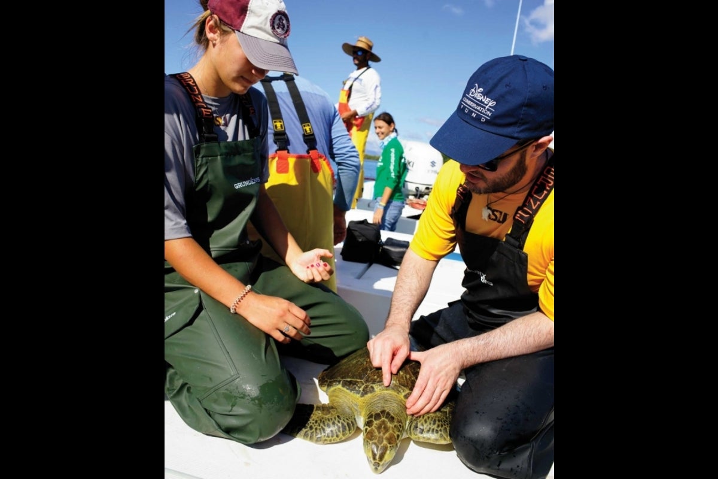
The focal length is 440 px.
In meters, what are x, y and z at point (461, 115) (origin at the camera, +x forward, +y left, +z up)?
(1.74, -0.41, 0.50)

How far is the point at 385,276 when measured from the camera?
387cm

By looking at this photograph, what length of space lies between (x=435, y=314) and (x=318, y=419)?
939 millimetres

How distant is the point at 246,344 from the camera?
176 cm

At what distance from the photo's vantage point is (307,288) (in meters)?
2.33

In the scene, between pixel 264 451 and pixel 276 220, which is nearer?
pixel 264 451

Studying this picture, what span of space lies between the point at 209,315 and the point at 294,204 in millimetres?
1093

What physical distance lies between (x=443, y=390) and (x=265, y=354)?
74 centimetres

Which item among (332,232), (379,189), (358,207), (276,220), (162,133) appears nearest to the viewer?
(162,133)

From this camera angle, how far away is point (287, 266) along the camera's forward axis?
2.40 m

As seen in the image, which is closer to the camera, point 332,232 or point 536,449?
point 536,449

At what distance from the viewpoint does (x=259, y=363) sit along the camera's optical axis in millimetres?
1736

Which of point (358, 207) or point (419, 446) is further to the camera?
point (358, 207)

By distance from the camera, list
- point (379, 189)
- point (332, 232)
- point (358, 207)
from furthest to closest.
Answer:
point (358, 207) → point (379, 189) → point (332, 232)

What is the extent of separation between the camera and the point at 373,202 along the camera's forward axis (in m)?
9.39

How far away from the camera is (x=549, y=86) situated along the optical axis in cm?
163

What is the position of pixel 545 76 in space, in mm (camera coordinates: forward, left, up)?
(1647, -703, 615)

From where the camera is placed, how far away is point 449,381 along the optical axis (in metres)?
1.75

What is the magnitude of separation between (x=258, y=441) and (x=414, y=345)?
93 centimetres

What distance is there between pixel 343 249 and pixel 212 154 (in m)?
2.49

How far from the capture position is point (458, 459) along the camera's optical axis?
1.72m

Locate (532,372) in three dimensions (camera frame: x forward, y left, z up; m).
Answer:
(1.70, -0.67, -0.52)

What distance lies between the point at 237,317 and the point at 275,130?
123cm
